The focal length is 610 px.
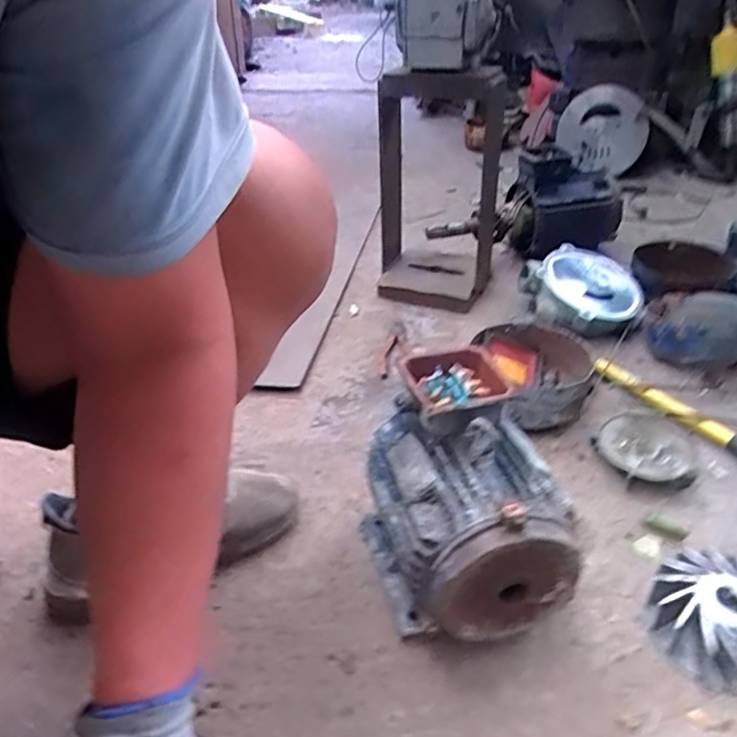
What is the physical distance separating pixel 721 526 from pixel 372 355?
623mm

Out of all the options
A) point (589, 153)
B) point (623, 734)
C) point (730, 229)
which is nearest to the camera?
point (623, 734)

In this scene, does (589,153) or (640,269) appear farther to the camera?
(589,153)

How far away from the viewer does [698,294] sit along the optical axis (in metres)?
1.143

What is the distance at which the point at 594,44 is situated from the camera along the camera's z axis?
7.499ft

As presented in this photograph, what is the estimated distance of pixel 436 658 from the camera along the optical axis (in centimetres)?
66.6

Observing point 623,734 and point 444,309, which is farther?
point 444,309

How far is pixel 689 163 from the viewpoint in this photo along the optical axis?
6.477 ft

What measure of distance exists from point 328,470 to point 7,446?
0.512 metres

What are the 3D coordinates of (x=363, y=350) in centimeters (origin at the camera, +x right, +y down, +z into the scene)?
(-1.0, -3.5, 118.1)

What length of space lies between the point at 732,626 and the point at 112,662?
0.593 m

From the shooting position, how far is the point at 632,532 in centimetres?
80.3

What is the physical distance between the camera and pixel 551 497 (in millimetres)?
612

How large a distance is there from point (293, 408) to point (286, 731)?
534 mm

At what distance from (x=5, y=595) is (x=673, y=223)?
172.8cm

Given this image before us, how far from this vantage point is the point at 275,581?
2.443ft

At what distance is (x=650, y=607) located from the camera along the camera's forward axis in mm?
685

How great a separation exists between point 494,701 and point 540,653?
0.262 ft

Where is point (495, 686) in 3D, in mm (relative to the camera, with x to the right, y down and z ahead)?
(133, 332, 638)

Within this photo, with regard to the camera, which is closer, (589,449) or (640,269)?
(589,449)

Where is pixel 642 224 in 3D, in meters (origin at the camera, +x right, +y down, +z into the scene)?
(0.759, -0.399, 1.691)

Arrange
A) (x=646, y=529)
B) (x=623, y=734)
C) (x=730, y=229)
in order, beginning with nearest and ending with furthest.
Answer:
(x=623, y=734) → (x=646, y=529) → (x=730, y=229)

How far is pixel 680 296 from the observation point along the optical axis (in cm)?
115.2
